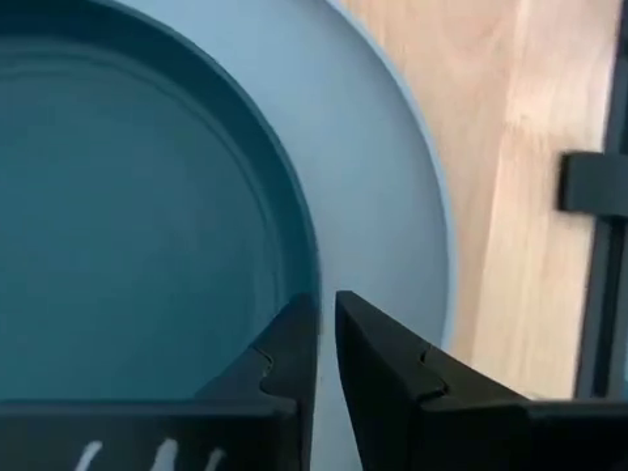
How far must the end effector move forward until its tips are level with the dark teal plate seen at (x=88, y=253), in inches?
Around 2.1 in.
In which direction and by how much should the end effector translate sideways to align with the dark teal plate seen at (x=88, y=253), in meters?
Left: 0.084 m.
